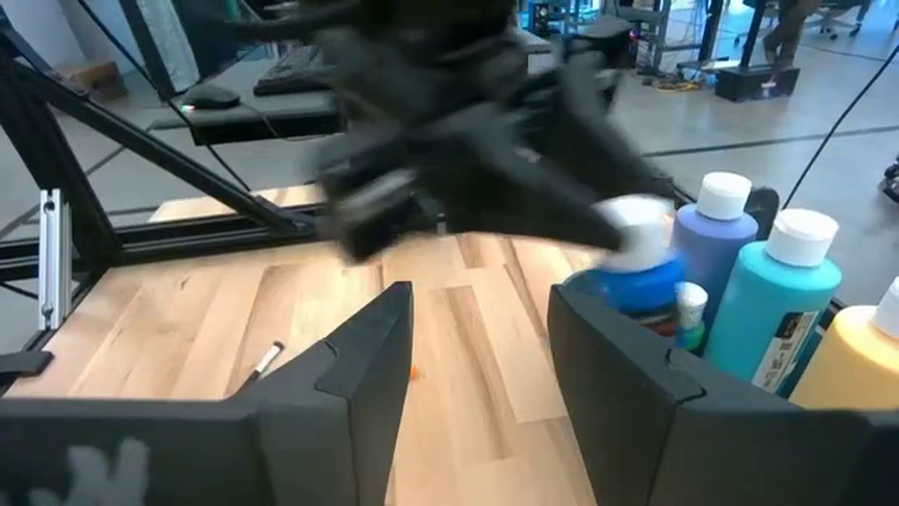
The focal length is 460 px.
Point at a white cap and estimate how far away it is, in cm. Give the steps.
Location: (804, 231)
Edges: (792, 264), (811, 211)
Size in pixels = sqrt((811 - 792)^2 + (264 - 211)^2) = 56 px
True size ≈ 3.2 cm
Distance = focal length * true size / size in pixels = 460 * 3.2 / 56 = 26.3 cm
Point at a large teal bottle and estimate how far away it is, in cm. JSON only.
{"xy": [784, 280], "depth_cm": 24.7}
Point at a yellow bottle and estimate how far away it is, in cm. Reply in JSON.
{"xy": [850, 378], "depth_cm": 22.6}
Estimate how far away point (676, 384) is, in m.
0.063
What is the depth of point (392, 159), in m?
0.179
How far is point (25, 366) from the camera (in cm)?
41.0
